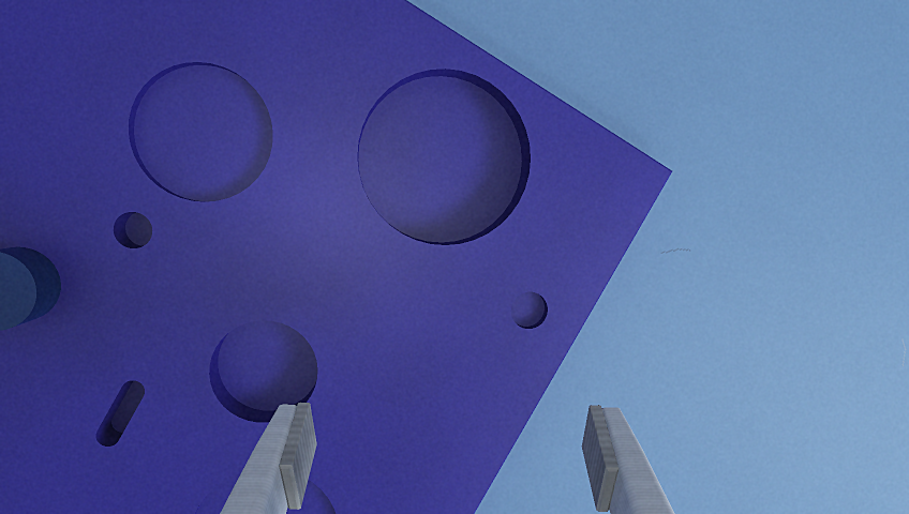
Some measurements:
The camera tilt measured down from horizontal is 80°.
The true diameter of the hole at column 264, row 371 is 3 centimeters.
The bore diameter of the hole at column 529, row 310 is 1 centimeter.
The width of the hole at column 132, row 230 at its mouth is 1 centimeter.
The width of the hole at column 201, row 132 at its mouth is 3 centimeters.
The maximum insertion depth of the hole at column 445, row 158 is 1 centimeter.
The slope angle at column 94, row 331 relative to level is 0°.
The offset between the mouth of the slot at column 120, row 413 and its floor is 1 centimeter.
